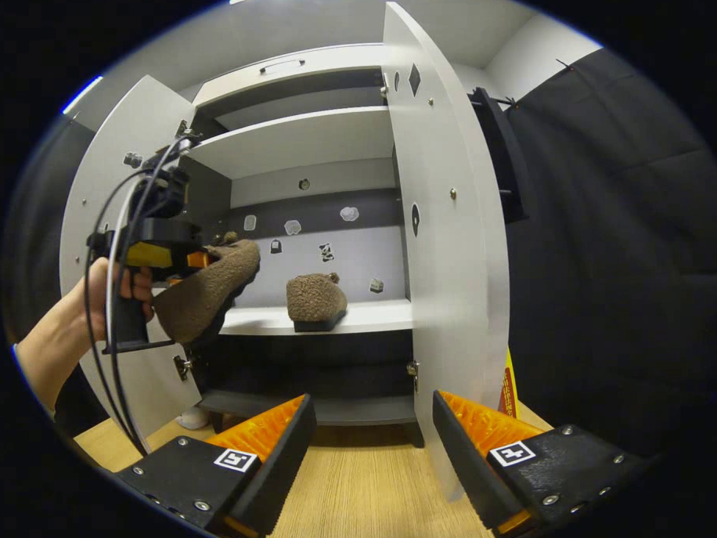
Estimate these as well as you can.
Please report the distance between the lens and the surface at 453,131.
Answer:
12.0 centimeters.
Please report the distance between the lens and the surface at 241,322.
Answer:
43.8 centimeters.
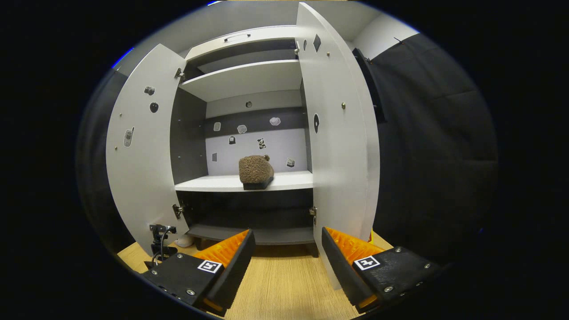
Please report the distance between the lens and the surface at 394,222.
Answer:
66.2 centimeters.
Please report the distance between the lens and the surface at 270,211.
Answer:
59.7 centimeters.
